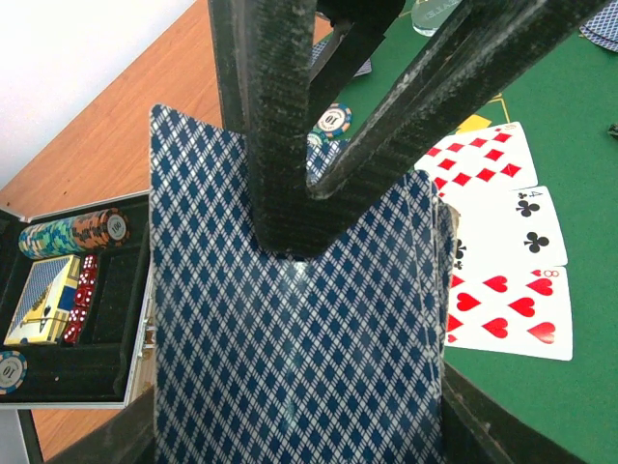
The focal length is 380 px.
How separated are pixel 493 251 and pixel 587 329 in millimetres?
71

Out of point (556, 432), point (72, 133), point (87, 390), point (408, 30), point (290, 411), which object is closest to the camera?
point (290, 411)

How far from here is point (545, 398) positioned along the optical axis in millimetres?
225

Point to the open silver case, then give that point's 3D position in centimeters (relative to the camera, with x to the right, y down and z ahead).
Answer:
(98, 378), at (-19.1, 13.3, 34.3)

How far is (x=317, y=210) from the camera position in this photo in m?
0.072

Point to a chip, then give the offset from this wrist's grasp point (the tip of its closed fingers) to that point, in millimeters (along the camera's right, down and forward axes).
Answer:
(333,118), offset (26, -147, 275)

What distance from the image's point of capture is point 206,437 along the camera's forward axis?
0.062 m

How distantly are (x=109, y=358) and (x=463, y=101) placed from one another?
1.221ft

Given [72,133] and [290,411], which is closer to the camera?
[290,411]

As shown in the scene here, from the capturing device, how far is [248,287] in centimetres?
7.0

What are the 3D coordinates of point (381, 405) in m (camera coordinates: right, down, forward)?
(0.014, 0.031, 0.068)

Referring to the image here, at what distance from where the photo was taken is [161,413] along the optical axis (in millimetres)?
60

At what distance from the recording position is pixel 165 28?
0.584m

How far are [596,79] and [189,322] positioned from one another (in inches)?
14.20

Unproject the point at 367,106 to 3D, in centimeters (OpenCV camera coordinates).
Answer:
(5.9, -12.2, 36.4)

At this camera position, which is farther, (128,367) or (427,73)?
(128,367)

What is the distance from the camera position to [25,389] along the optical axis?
370mm

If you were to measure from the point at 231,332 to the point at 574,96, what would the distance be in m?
0.341

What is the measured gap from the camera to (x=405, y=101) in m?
0.075
